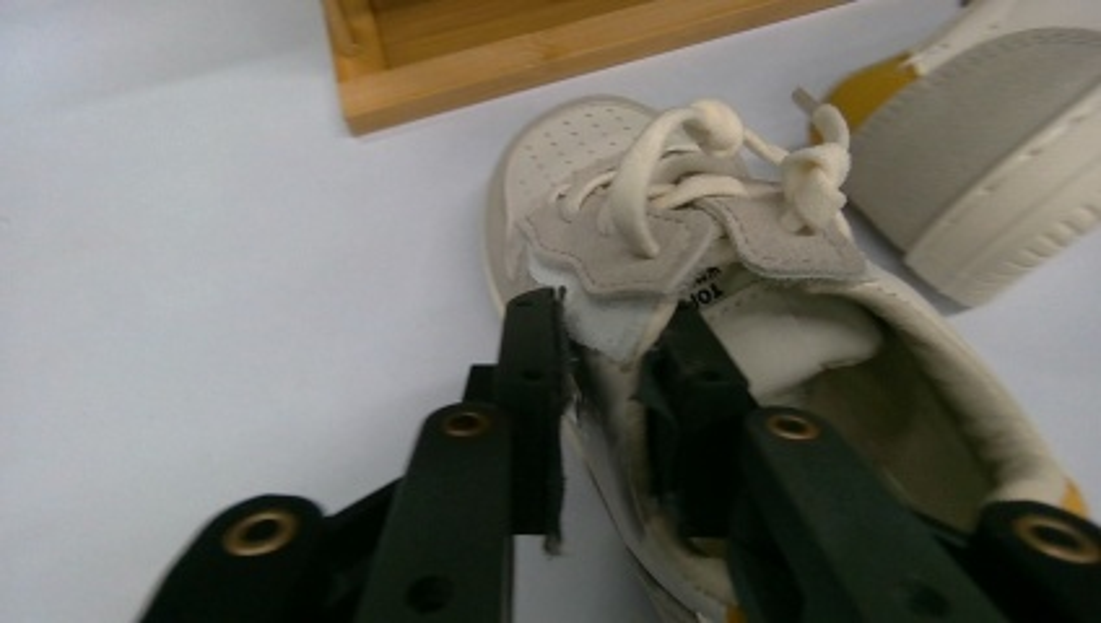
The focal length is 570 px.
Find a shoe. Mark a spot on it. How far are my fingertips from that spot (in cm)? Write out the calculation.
Where the fingertips would meet: pixel (598, 349), depth ≈ 11.4 cm
Shoe: pixel (972, 112), depth ≈ 13.1 cm
Ahead = object depth - fingertip depth = 13.1 - 11.4 = 1.7 cm
Right of the fingertips ≈ 8.9 cm
Down from the fingertips ≈ -5.4 cm
Straight-line distance = √(ahead² + right² + down²) = √(1.7² + 8.9² + (-5.4)²) = 10.5 cm
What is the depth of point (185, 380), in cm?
16.7
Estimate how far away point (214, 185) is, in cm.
20.6
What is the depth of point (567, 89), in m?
0.217
